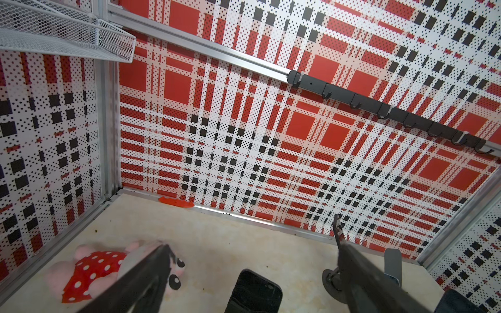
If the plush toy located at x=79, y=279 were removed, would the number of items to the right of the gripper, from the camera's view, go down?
No.
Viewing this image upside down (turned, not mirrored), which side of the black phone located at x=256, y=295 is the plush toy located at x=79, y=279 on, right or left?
Right.
